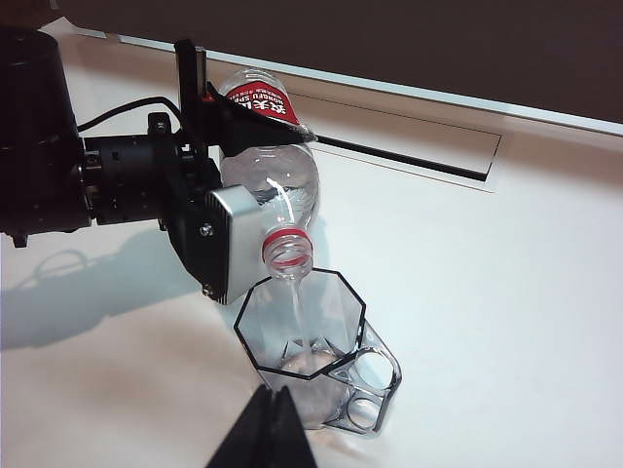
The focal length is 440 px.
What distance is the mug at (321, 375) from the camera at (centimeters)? Depth: 24.6 cm.
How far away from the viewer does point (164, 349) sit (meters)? Somewhere near 0.377 m.
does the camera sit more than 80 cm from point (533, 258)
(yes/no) no
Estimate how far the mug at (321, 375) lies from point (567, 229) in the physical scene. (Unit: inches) I get 12.8 in.
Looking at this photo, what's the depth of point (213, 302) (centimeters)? Roughly 40.7 cm from the viewpoint.
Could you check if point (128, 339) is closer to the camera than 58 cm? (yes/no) yes
